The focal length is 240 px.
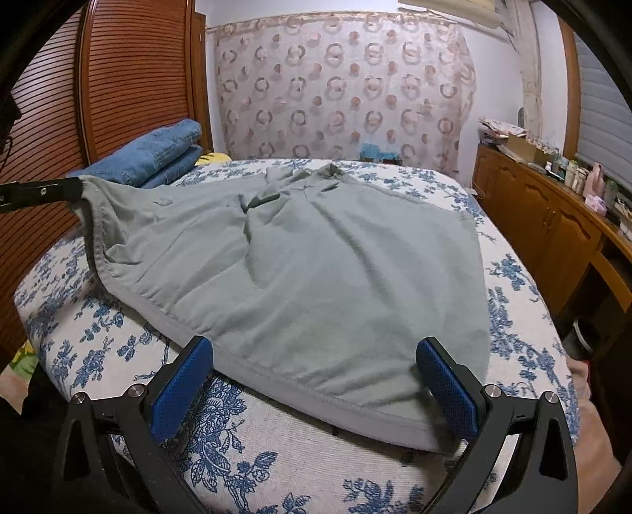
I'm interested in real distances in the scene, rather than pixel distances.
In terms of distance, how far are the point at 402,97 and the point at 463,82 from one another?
0.551 metres

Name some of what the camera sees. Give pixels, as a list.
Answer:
- flowered bed (118,348)
- grey-green pants (316,253)

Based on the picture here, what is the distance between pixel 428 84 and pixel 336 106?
0.775 m

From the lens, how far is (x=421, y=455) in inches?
2.89

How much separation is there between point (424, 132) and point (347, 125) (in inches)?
24.60

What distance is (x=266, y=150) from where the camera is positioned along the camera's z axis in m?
1.997

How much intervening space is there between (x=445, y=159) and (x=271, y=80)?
61.85 inches

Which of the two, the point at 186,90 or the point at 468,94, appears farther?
the point at 468,94

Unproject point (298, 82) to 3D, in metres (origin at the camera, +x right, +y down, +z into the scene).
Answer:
(-0.117, -1.486, 1.585)

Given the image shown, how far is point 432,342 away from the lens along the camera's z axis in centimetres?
9.3

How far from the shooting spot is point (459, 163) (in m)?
1.666

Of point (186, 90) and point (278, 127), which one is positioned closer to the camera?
point (186, 90)

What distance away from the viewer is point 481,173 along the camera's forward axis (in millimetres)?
1542

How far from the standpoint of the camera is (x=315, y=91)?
1.611 metres

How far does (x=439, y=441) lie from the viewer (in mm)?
73

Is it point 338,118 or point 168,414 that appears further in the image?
point 338,118

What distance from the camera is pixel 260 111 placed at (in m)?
1.784

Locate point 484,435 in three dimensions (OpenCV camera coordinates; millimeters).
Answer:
(47, 46, 44)
